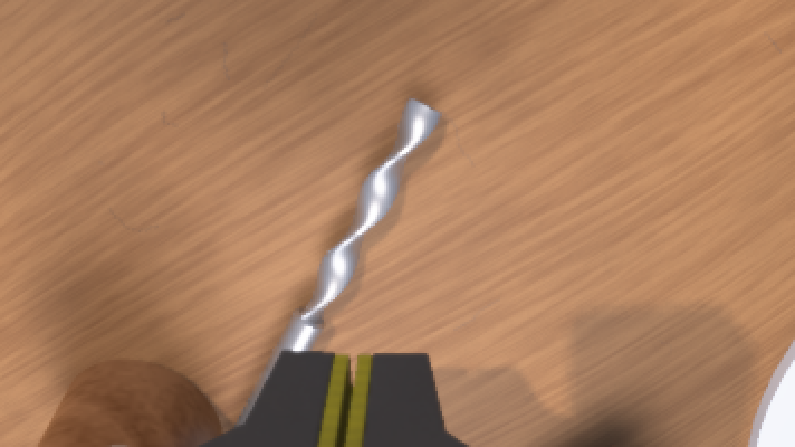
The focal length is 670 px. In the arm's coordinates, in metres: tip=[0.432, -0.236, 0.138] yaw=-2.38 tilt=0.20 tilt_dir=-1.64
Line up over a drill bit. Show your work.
Drill bit: pixel (349, 249)
Where the gripper would land: (346, 251)
Gap right in the image ~ 0.001 m
Gap up in the image ~ 0.001 m
Image right, in the arm's axes = (cos(yaw), sin(yaw)) = (cos(-2.38), sin(-2.38)) = (-0.724, -0.690)
Image up, in the arm's axes = (-sin(yaw), cos(yaw)) = (0.690, -0.724)
Move = gap right * image right + gap up * image up = 0.001 * (-0.724, -0.690) + 0.001 * (0.690, -0.724) = (0.000, -0.001) m
Goal = tip + move = (0.432, -0.236) + (0.000, -0.001) = (0.432, -0.237) m
Length of the move = sqrt(0.000**2 + (-0.001)**2) = 0.001 m
Lined up to begin with (within 0.02 m)? 0.001 < 0.02, so yes
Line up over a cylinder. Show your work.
Cylinder: pixel (94, 421)
Where the gripper would land: (346, 251)
Gap right in the image ~ -0.051 m
Gap up in the image ~ -0.026 m
Image right, in the arm's axes = (cos(yaw), sin(yaw)) = (cos(-2.38), sin(-2.38)) = (-0.724, -0.690)
Image up, in the arm's axes = (-sin(yaw), cos(yaw)) = (0.690, -0.724)
Move = gap right * image right + gap up * image up = -0.051 * (-0.724, -0.690) + (-0.026) * (0.690, -0.724) = (0.019, 0.054) m
Goal = tip + move = (0.432, -0.236) + (0.019, 0.054) = (0.451, -0.182) m
Length of the move = sqrt(0.019**2 + 0.054**2) = 0.057 m
Lined up to begin with (within 0.02 m)? 0.057 >= 0.02, so no
